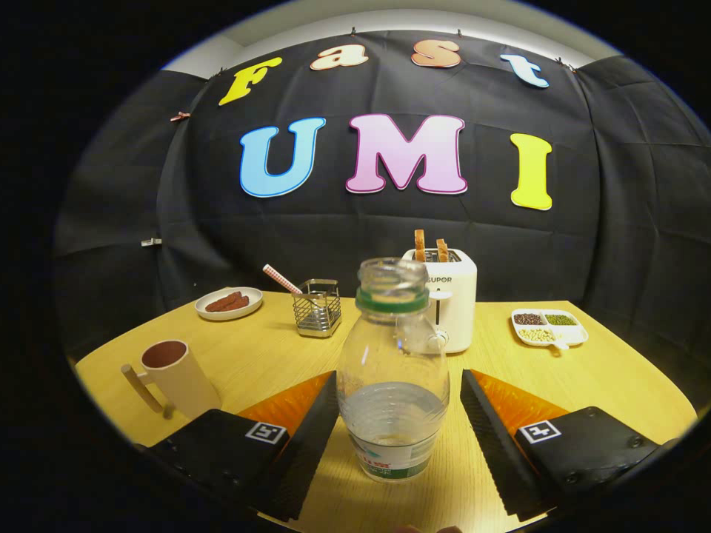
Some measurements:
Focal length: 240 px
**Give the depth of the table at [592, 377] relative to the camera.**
17.9 cm

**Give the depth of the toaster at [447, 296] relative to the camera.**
30.1 cm

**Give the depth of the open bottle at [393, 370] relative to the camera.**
9.8 cm

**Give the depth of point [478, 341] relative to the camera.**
35.8 cm

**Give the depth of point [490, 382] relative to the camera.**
10.7 cm

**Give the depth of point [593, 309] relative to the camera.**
50.0 cm

